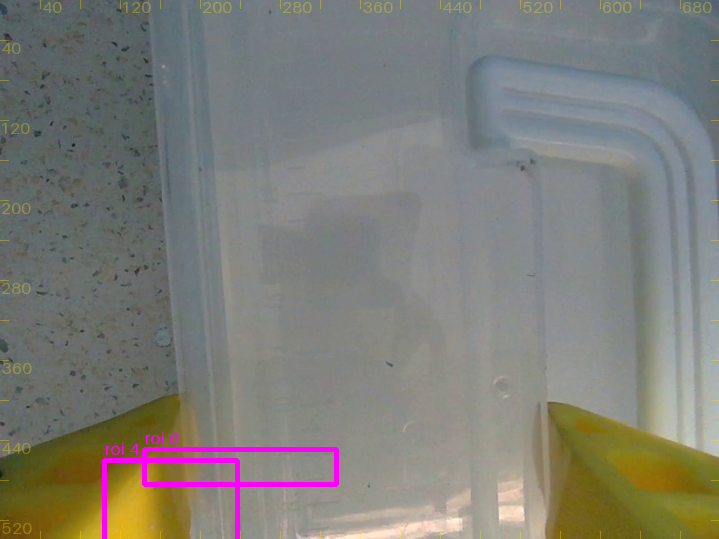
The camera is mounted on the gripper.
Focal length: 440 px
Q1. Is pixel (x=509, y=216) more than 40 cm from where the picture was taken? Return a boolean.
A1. false

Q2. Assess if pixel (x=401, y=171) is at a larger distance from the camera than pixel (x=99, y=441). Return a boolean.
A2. true

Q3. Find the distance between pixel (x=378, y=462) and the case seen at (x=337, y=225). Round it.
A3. 12 cm

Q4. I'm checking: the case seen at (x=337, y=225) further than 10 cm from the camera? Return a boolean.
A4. true

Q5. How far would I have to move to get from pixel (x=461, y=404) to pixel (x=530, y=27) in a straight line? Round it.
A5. 20 cm

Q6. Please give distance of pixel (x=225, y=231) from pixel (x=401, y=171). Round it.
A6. 9 cm

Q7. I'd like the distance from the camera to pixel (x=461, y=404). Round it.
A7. 22 cm

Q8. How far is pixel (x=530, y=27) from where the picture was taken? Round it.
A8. 23 cm

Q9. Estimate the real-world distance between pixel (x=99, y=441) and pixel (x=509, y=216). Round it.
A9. 21 cm

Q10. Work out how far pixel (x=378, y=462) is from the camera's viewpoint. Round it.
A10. 22 cm

